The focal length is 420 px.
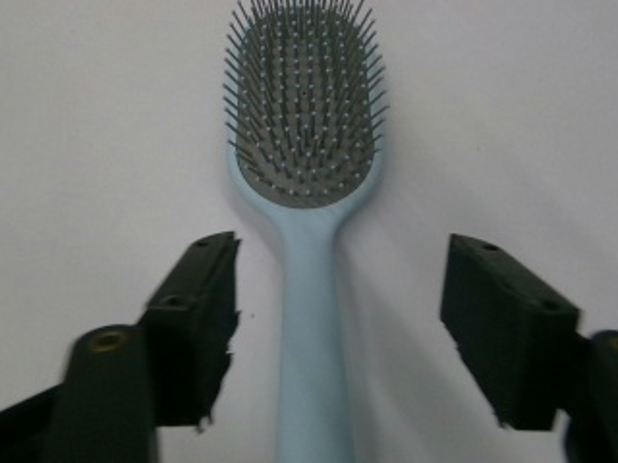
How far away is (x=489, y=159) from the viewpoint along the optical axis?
0.204 meters

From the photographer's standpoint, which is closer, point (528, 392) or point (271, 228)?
point (528, 392)

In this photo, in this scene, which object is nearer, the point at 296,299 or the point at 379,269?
the point at 296,299

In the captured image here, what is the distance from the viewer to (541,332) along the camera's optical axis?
70 millimetres

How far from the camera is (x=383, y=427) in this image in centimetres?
17.0

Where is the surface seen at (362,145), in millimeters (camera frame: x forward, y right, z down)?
(184, 23, -37)

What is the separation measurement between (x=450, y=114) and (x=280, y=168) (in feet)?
0.308

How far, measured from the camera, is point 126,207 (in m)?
0.200

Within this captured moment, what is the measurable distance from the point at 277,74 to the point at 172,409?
0.157 meters

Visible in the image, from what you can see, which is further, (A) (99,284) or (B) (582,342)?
(A) (99,284)

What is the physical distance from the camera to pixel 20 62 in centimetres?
22.3

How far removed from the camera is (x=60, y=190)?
20.3 centimetres

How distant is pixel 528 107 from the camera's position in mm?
212

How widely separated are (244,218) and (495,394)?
5.50 inches

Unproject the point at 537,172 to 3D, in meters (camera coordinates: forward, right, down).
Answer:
(0.201, 0.109, -0.028)

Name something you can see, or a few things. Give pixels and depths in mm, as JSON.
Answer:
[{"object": "hairbrush", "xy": [309, 193], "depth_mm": 179}]

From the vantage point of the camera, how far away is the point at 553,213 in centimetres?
19.5

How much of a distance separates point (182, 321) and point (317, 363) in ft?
0.323
